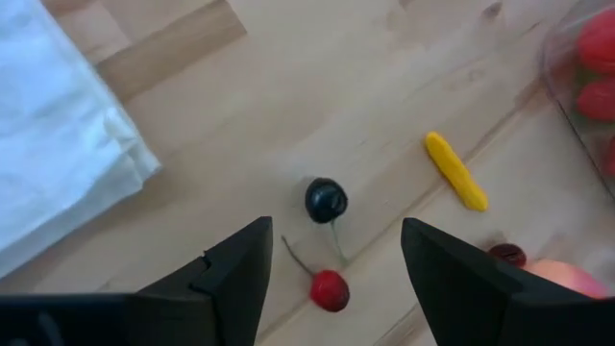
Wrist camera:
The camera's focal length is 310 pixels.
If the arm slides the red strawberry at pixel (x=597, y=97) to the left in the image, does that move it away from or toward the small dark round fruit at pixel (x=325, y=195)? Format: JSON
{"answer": "toward"}
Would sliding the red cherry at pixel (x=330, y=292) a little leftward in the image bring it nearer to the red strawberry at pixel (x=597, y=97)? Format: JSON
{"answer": "no"}
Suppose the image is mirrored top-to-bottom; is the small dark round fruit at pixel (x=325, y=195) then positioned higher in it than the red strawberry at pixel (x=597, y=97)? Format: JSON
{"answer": "yes"}
